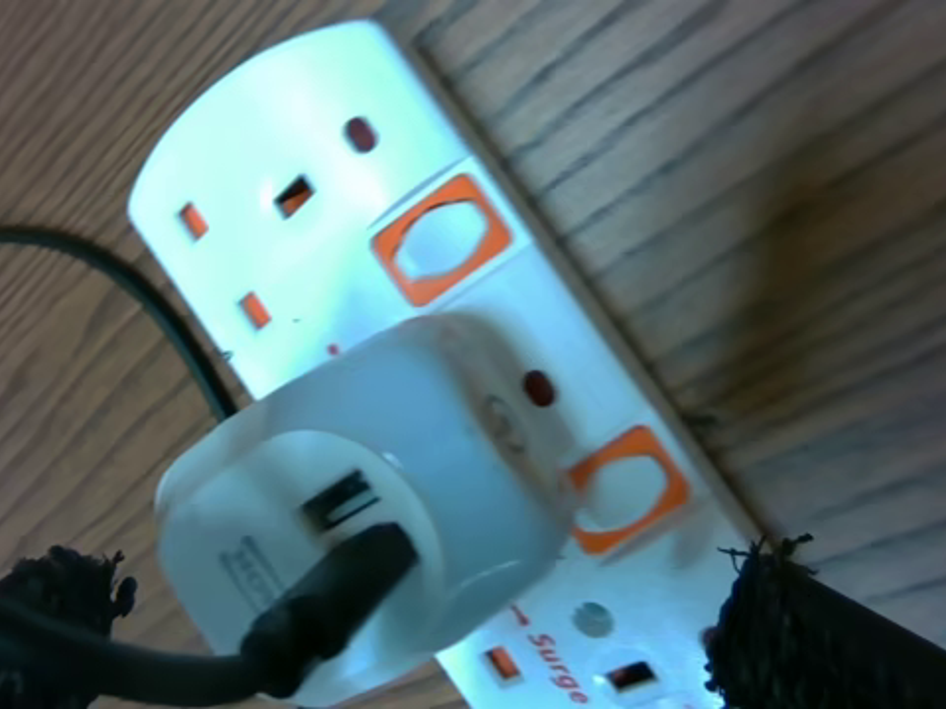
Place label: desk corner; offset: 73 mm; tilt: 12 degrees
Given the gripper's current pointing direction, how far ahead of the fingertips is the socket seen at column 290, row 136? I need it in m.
0.050 meters forward.
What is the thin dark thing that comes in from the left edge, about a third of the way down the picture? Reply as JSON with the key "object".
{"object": "black cable"}
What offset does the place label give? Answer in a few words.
73 mm
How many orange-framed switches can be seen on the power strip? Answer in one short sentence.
There are two orange-framed switches.
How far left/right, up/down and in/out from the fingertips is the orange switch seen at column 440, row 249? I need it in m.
That's 0.003 meters to the right, 0.041 meters up and 0.038 meters forward.
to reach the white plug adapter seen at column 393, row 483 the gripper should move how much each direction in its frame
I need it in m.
0.004 meters to the left, 0.020 meters up and 0.002 meters back to reach the white plug adapter seen at column 393, row 483.
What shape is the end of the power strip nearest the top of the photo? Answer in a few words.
Rounded, like an arc
